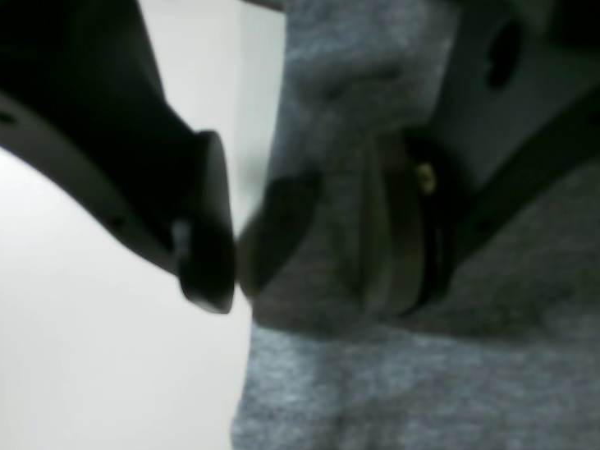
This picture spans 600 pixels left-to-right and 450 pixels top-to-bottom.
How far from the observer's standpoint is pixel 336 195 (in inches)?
4.64

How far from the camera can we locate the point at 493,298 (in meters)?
0.118

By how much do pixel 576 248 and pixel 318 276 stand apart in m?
0.068

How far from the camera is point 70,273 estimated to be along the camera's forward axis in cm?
12.8

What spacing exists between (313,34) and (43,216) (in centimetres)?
9.3

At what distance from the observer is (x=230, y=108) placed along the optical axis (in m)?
0.132

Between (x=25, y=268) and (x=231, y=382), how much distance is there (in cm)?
6.8

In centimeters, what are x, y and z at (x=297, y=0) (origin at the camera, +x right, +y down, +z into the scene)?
(-0.1, -6.1, 12.4)

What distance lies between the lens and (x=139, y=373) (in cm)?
12.4

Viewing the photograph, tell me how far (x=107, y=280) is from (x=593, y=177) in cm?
13.5

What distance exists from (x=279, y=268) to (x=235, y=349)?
0.027 meters

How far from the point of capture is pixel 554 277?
0.385 feet

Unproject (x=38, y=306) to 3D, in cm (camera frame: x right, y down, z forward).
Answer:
(-7.5, 2.4, 12.7)

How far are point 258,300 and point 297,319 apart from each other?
0.012m

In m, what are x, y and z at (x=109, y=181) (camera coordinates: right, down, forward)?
(-0.029, -0.007, 0.069)

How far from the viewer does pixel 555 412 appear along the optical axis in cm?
11.6

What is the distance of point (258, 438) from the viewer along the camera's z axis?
0.381 ft

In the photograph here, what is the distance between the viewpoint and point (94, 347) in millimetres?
125
